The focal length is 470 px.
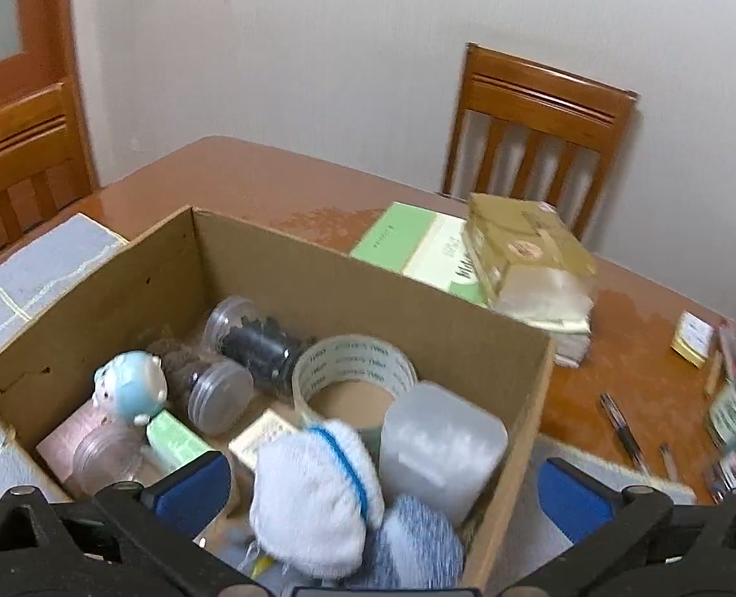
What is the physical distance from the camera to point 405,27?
1.031 m

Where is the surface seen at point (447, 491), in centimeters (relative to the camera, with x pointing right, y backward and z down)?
(4.2, -23.6, 10.2)

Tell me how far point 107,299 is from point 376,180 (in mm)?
420

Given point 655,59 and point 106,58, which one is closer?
point 655,59

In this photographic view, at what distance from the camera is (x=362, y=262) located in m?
0.311

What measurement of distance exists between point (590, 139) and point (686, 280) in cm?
43.2

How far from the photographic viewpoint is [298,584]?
0.203m

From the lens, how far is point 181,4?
4.225 feet

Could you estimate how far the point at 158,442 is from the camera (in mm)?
265

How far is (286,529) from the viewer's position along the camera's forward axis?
0.694 ft

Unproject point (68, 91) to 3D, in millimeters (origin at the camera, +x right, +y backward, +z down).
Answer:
(-539, -687, -388)

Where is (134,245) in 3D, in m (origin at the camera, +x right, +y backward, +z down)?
(-0.167, -0.316, -0.041)

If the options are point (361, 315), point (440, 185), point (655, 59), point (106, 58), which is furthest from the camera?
point (106, 58)

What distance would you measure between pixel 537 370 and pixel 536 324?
125mm

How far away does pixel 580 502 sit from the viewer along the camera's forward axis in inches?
3.90

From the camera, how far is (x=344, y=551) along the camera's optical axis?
0.211 meters

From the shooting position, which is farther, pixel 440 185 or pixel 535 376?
pixel 440 185

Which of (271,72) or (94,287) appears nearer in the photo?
(94,287)

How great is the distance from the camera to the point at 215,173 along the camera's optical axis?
64.4 cm

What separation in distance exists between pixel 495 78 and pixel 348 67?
0.414 m

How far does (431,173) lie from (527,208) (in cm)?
81.8

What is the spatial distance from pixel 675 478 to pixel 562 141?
84.5cm

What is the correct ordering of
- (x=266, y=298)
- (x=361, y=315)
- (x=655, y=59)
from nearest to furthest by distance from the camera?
(x=361, y=315) < (x=266, y=298) < (x=655, y=59)
